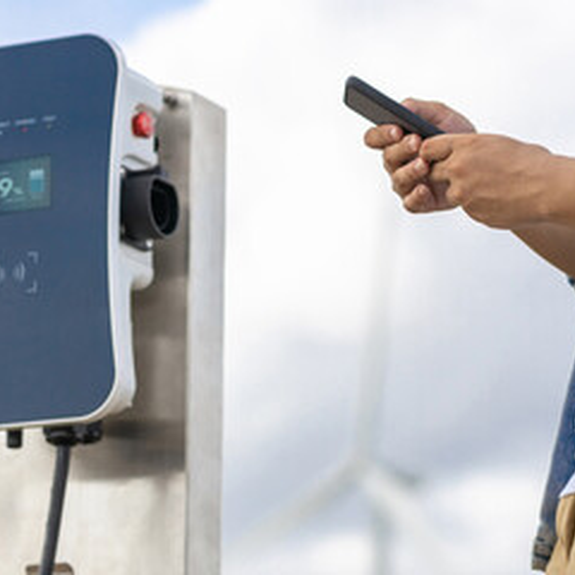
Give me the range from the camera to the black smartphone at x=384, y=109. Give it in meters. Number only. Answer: 2.5
